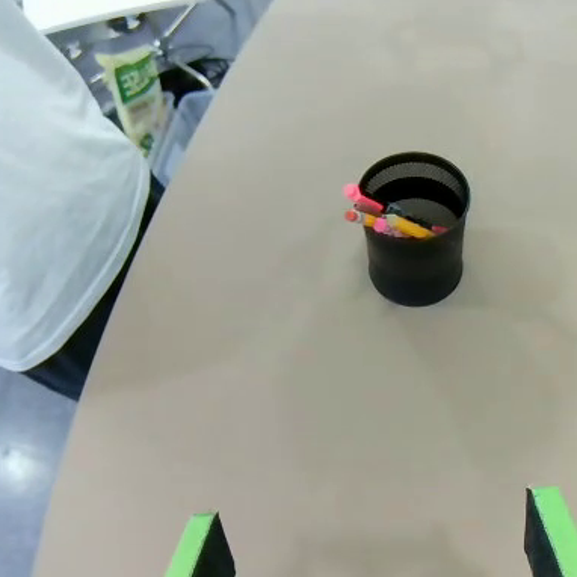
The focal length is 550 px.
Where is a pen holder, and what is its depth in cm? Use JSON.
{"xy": [414, 271], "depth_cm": 40.9}
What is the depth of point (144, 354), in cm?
47.3
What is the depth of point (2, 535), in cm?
139.9
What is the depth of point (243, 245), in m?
0.504
